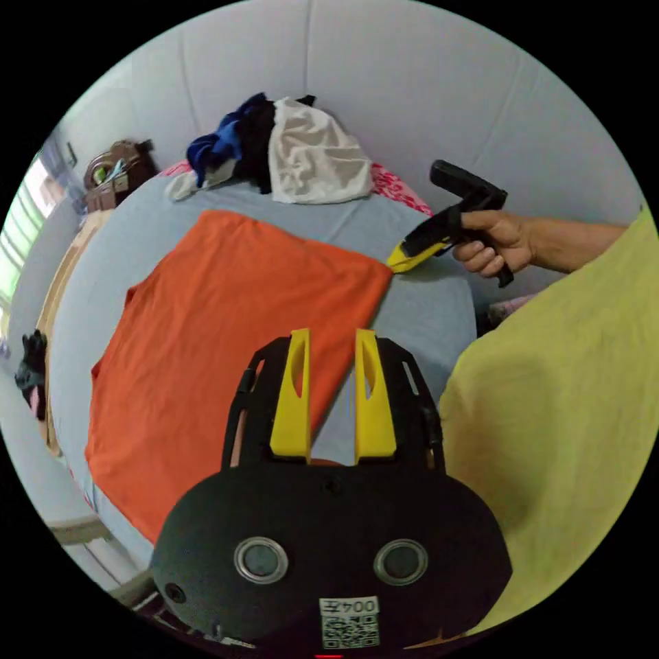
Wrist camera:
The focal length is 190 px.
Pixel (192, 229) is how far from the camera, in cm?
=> Its depth is about 40.4 cm.
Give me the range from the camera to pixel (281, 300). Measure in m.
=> That's 0.343 m.
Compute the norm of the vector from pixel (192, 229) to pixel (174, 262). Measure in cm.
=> It comes to 12.3 cm.
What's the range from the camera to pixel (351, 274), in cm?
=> Maybe 37.5 cm.
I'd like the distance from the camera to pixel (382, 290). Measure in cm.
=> Looks like 36.9 cm.
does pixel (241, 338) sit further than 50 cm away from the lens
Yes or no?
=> No.
